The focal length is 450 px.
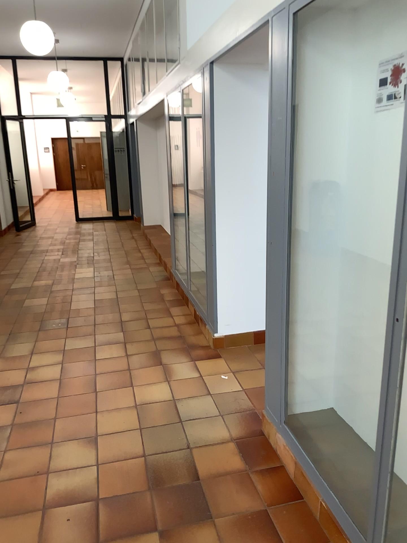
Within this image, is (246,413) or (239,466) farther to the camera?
(246,413)

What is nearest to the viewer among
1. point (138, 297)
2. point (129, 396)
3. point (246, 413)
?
point (246, 413)

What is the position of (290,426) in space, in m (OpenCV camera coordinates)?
(0.47, 0.87, 2.43)

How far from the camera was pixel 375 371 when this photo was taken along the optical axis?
6.80 ft

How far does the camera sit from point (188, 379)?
10.4 feet

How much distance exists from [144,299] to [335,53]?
3.25m

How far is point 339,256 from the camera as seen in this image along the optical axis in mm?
2393

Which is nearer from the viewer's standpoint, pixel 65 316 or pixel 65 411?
pixel 65 411

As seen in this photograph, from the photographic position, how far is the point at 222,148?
336 centimetres

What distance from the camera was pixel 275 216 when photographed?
2.21 metres

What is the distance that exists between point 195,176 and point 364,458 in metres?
2.91

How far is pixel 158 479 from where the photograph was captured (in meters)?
2.22

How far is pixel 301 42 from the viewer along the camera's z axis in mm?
2078

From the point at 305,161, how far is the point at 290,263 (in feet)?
1.69

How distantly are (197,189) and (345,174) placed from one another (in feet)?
6.95

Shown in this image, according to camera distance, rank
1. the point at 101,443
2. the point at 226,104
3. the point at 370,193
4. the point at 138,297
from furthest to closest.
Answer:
the point at 138,297
the point at 226,104
the point at 101,443
the point at 370,193

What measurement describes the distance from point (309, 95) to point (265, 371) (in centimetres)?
141

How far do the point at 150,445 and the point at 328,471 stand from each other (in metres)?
0.96

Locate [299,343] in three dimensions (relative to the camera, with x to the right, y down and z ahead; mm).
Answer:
(526, 426, 2463)

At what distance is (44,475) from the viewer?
2264 millimetres

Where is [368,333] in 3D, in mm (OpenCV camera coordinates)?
(790, 320, 2141)

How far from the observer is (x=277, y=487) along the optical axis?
214 centimetres
